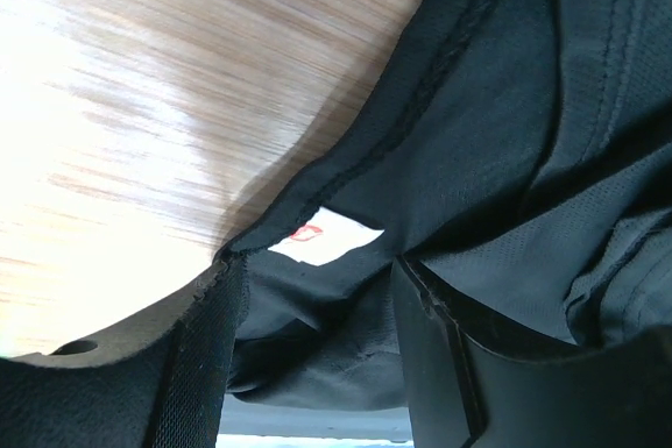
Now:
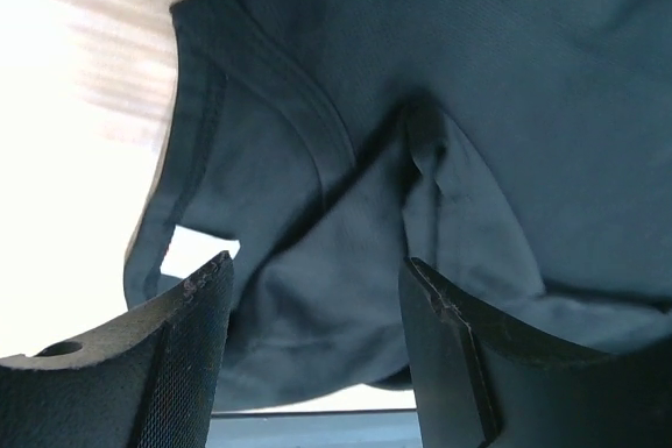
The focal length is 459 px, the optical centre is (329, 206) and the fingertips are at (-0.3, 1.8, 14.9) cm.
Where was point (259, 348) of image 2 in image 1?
[375, 354]
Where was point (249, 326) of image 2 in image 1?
[369, 330]
